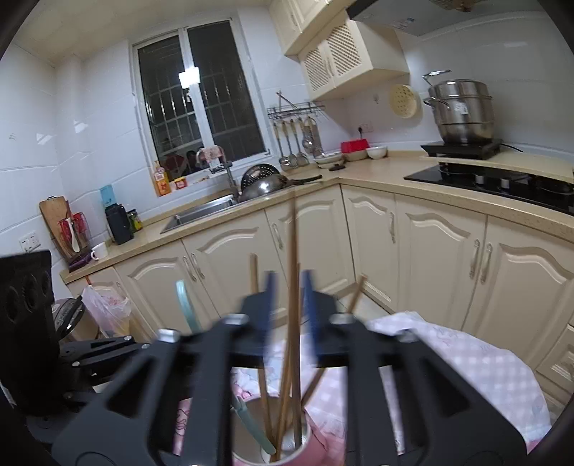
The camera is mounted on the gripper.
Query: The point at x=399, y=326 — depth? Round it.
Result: 30 cm.
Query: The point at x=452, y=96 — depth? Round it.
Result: 54 cm.
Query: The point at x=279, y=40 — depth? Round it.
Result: 135 cm.
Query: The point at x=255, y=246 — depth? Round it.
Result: 109 cm.
